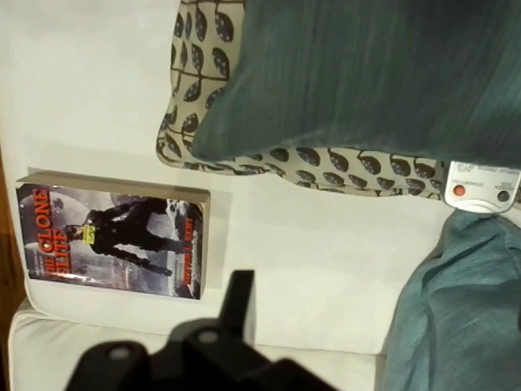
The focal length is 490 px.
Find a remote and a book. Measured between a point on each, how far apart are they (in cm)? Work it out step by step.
Remote: pixel (483, 187), depth ≈ 31.4 cm
Book: pixel (114, 237), depth ≈ 47.0 cm
Difference across the image ≈ 29.3 cm
Depth difference = 47.0 − 31.4 = 15.6 cm
Straight-line distance = √(difference across the image² + depth difference²) = √(29.3² + 15.6²) = 33.2 cm
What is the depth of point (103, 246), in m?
0.473
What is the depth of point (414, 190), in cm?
37.5
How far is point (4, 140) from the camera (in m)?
0.478
